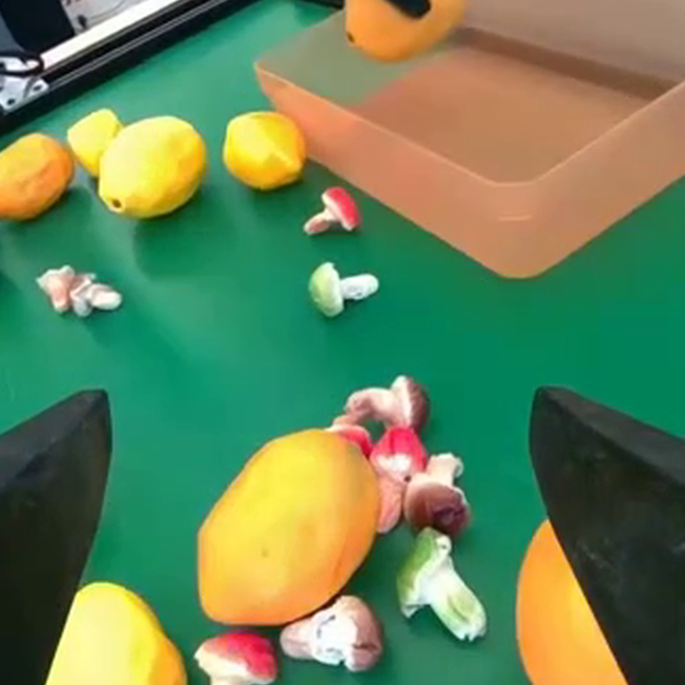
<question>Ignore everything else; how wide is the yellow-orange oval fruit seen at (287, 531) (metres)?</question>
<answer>Best guess: 0.052 m.</answer>
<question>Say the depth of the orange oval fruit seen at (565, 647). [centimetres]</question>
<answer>The depth is 18.2 cm.</answer>
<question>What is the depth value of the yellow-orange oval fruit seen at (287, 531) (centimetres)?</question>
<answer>Looks like 23.7 cm.</answer>
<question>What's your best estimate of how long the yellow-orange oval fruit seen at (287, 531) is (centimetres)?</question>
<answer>It's 7.7 cm long.</answer>
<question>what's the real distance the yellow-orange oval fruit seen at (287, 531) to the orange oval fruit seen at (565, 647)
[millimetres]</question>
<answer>Looks like 91 mm.</answer>
